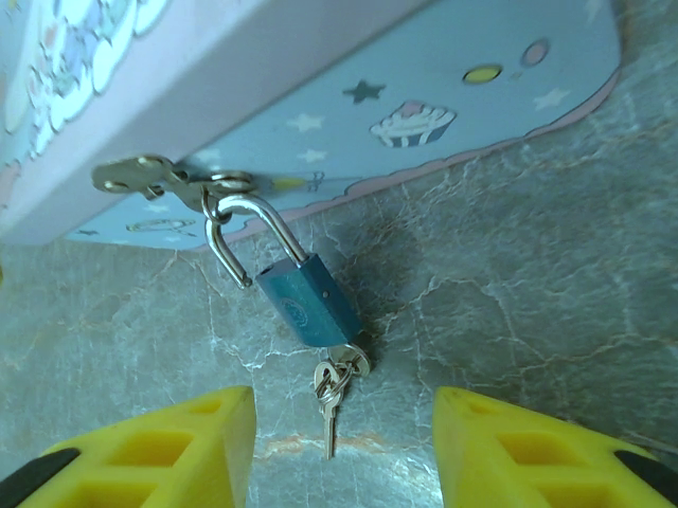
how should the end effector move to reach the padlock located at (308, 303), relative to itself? The move is 10 millimeters left, 11 millimeters up and 25 millimeters forward.
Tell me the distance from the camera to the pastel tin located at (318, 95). Somewhere near 69 millimeters.
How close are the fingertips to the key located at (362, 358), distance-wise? 28 millimeters from the fingertips.
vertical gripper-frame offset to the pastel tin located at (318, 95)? It's 66 millimeters up.
